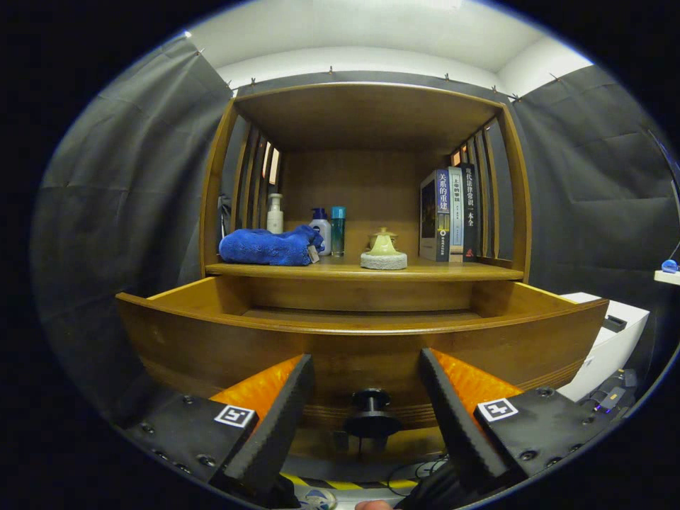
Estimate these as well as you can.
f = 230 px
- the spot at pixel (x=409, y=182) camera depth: 66.6 cm
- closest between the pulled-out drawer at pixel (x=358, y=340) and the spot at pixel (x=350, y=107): The pulled-out drawer at pixel (x=358, y=340)
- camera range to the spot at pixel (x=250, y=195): 51.2 cm
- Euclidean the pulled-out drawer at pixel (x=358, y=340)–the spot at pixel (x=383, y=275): 19.6 cm
